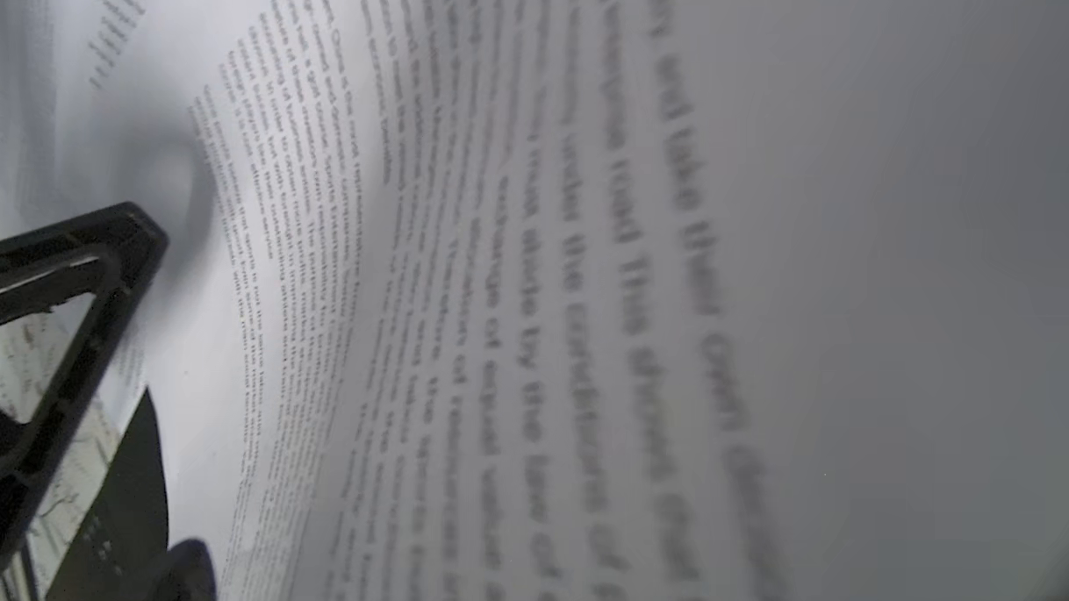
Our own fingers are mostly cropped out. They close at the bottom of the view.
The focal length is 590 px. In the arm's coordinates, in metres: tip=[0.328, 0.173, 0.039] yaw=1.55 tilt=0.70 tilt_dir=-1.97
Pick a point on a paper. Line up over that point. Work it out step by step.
Paper: at (677, 110)
Where the gripper would land: (597, 482)
Offset right in the image ≈ 0.013 m
Offset up in the image ≈ 0.068 m
Image right, in the arm's axes = (cos(yaw), sin(yaw)) = (cos(1.55), sin(1.55)) = (0.021, 1.000)
Image up, in the arm's axes = (-sin(yaw), cos(yaw)) = (-1.000, 0.021)
Move = offset right × image right + offset up × image up = 0.013 × (0.021, 1.000) + 0.068 × (-1.000, 0.021) = (-0.068, 0.014) m
New position = tip + move = (0.328, 0.173) + (-0.068, 0.014) = (0.260, 0.187) m
Length of the move = √((-0.068)² + 0.014²) = 0.069 m
Lined up before the move (within 0.02 m)? 0.069 ≥ 0.02, so no
